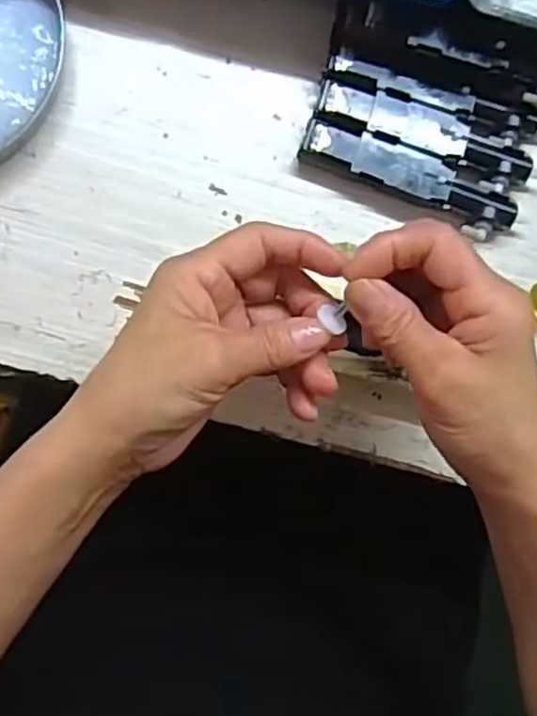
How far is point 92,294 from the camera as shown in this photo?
1.183ft

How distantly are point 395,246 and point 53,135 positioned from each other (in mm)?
201

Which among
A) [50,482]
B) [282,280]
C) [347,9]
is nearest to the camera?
[50,482]

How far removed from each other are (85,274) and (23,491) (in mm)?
132

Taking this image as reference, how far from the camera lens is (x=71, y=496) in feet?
0.901

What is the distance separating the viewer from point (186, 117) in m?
0.374

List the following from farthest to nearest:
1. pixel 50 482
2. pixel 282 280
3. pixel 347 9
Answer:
pixel 347 9 > pixel 282 280 > pixel 50 482

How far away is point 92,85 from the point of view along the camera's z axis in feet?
1.212

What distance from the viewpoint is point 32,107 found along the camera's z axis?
348mm

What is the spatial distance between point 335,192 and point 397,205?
34 millimetres

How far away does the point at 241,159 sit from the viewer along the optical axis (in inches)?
14.78

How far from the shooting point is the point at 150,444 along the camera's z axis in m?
0.275

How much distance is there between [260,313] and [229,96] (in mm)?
140

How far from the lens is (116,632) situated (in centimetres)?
36.2

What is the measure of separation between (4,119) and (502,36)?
25.2 centimetres

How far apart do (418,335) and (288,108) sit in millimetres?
175

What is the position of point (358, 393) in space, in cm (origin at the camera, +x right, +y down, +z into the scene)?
(4.8, 1.9, 37.1)

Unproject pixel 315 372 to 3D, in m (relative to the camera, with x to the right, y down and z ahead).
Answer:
(0.019, 0.006, 0.292)

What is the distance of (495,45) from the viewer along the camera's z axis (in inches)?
13.96

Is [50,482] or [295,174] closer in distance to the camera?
[50,482]

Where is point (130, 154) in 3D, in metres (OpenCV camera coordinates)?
(-0.073, -0.107, 0.369)

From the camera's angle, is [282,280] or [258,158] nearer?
[282,280]
